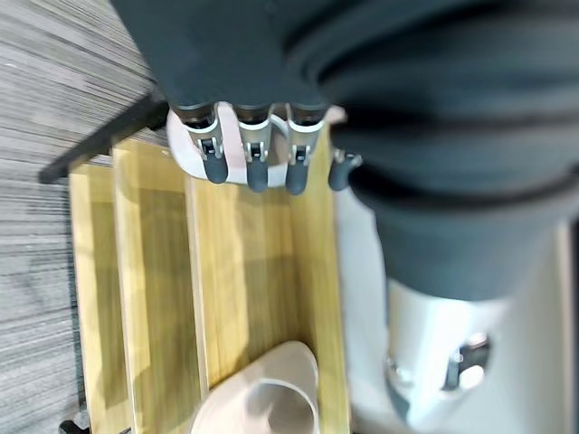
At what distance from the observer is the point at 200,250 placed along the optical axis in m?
0.303

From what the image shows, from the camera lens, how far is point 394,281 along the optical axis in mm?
66

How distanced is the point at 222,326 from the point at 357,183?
29.8 centimetres

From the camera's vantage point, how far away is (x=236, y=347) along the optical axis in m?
0.335

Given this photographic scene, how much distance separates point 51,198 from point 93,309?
0.759 feet

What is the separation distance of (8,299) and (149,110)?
451 millimetres

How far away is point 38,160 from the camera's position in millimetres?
526

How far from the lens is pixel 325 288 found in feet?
1.502

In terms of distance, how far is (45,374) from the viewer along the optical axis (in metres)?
0.514

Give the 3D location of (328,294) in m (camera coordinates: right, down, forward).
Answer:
(0.054, 0.098, 0.456)

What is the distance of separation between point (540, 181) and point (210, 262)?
0.990 ft

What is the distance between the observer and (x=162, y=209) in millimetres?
427

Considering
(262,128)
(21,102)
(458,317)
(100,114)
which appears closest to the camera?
(458,317)

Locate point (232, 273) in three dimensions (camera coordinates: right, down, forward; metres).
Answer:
(-0.075, 0.047, 0.337)

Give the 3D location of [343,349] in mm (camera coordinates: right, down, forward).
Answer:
(76, 184, 449)

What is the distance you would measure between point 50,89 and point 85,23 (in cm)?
18.2

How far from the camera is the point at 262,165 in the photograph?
16.5 cm

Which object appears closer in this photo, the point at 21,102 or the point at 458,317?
the point at 458,317

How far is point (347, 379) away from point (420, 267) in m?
0.454

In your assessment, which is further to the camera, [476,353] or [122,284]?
[122,284]

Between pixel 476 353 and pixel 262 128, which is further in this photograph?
pixel 262 128

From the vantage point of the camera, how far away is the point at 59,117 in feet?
1.823

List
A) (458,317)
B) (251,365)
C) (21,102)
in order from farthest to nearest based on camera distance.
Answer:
(21,102), (251,365), (458,317)
